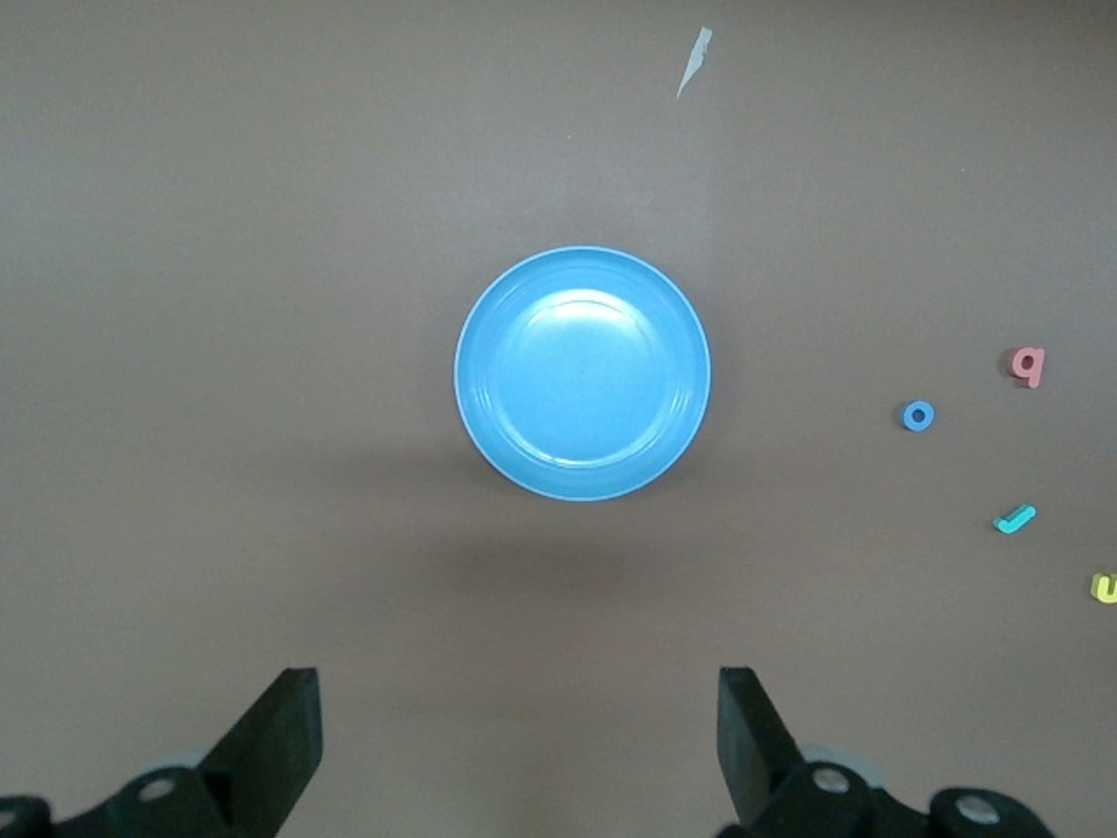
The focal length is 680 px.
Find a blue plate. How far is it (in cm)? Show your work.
Position in the image: (583, 353)
Endpoints: (456, 373), (709, 373)
Span in pixels = 709 - 456 = 253 px
Physical span: about 19.7 cm
Depth = focal length * physical span / span in pixels = 680 * 19.7 / 253 = 52.9 cm
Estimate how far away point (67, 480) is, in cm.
55.4
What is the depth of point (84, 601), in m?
0.569
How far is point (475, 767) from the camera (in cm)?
59.8
